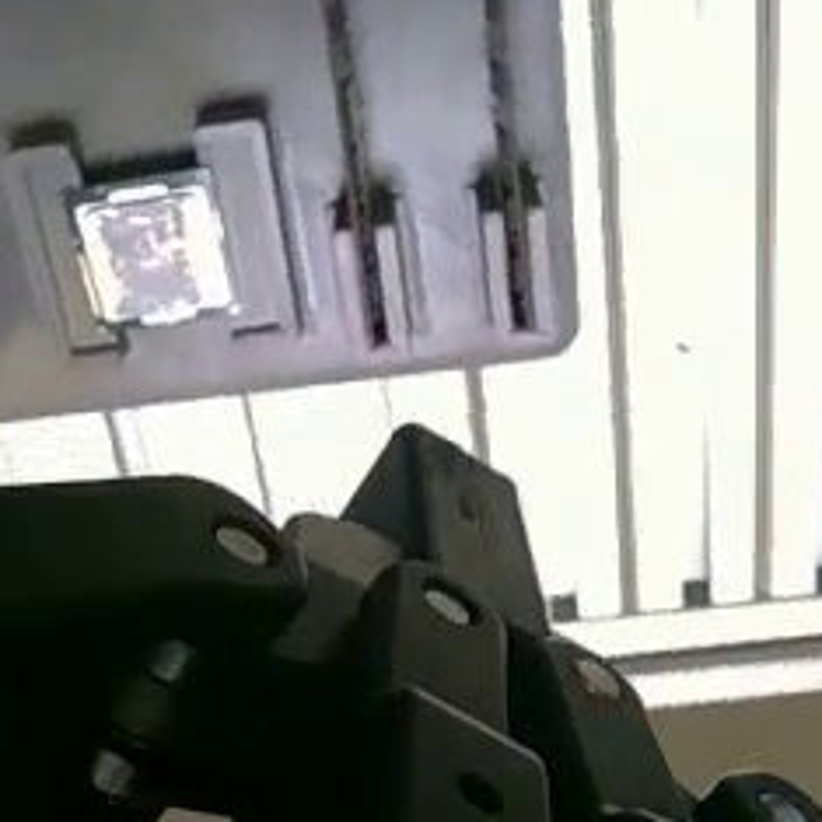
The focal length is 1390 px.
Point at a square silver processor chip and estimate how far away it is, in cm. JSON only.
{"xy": [155, 253], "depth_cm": 34.0}
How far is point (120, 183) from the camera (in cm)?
33.4
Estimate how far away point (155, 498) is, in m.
0.11
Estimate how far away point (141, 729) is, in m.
0.10
